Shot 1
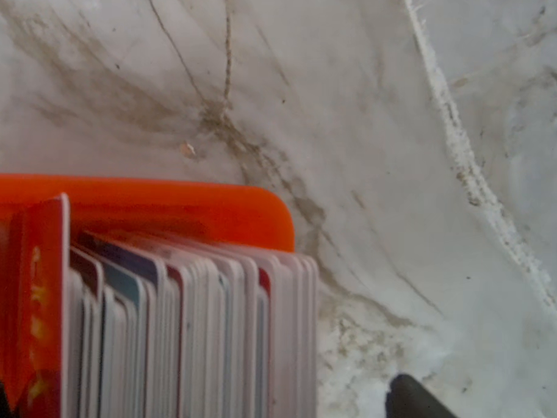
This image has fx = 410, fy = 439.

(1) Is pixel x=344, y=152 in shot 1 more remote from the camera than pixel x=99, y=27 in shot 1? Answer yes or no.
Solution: yes
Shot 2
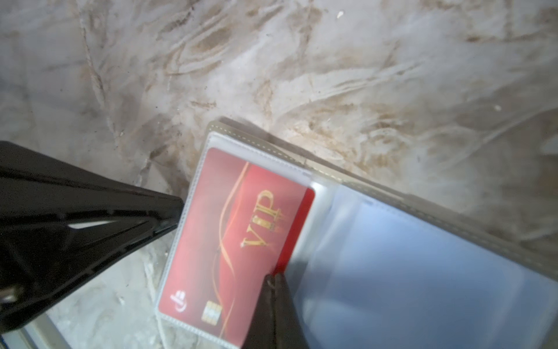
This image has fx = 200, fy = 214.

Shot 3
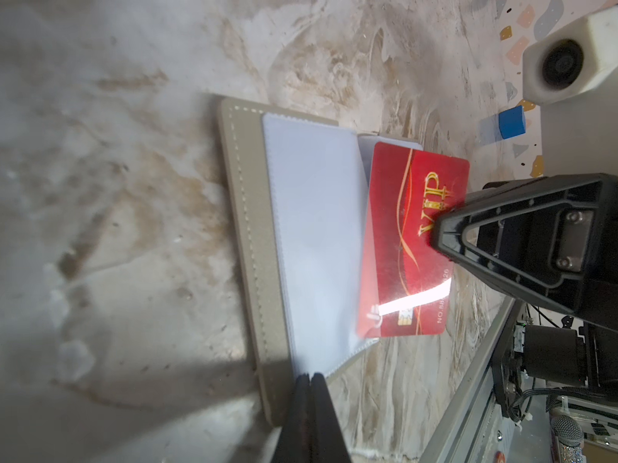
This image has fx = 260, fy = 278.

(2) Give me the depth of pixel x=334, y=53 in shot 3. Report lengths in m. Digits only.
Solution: 0.14
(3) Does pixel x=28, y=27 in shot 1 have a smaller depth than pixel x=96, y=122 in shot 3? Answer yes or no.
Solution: no
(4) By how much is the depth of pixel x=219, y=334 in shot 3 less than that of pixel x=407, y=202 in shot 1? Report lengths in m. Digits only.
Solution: 0.09
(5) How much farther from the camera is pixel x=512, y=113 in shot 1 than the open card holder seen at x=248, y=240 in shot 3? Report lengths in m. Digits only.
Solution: 0.11
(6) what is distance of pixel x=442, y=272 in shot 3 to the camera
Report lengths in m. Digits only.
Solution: 0.13
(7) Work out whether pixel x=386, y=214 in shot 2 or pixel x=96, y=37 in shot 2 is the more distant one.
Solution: pixel x=96, y=37 in shot 2
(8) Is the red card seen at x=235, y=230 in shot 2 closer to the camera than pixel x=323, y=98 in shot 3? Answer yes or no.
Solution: yes
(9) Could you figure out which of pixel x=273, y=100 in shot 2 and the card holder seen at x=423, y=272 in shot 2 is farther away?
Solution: pixel x=273, y=100 in shot 2
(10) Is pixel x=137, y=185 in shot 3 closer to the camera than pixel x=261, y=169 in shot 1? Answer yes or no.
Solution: yes
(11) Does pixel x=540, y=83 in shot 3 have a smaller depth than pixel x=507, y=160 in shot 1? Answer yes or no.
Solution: yes
